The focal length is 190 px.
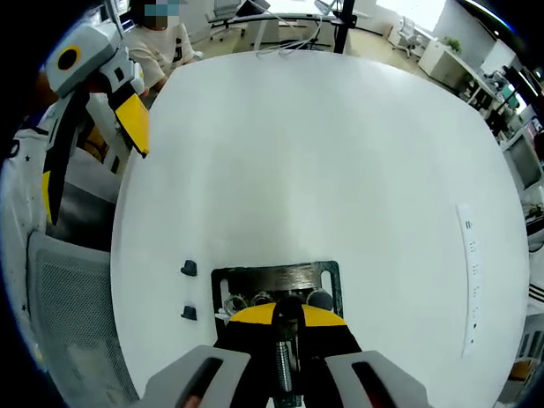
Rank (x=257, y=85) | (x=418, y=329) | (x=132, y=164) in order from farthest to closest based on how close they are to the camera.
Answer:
(x=257, y=85)
(x=132, y=164)
(x=418, y=329)

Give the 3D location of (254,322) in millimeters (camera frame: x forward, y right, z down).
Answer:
(76, -9, 56)

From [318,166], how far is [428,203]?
0.183 meters

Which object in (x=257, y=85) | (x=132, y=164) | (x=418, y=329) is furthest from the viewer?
(x=257, y=85)

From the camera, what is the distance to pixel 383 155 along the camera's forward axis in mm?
240

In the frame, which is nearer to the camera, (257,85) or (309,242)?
(309,242)

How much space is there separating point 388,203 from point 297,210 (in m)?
0.124

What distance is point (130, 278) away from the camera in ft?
0.617

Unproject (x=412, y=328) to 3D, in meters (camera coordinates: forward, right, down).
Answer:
(0.152, 0.183, 0.161)

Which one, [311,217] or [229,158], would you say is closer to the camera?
[311,217]

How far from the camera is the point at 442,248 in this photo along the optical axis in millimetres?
187

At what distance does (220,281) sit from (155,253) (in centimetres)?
9.8

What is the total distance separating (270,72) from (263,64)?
4.6 cm

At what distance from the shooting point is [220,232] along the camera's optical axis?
0.208 m

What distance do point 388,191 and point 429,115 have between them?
0.971ft

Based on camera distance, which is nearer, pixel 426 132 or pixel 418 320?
pixel 418 320

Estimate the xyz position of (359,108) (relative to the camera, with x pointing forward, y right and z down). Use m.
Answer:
(0.277, 0.152, -0.173)

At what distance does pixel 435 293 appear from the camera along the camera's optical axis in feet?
0.541

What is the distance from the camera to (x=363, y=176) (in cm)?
22.8

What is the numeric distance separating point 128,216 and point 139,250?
6.0cm

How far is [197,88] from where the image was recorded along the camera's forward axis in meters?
0.311

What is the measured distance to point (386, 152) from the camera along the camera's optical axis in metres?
0.243

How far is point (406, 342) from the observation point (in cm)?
14.5
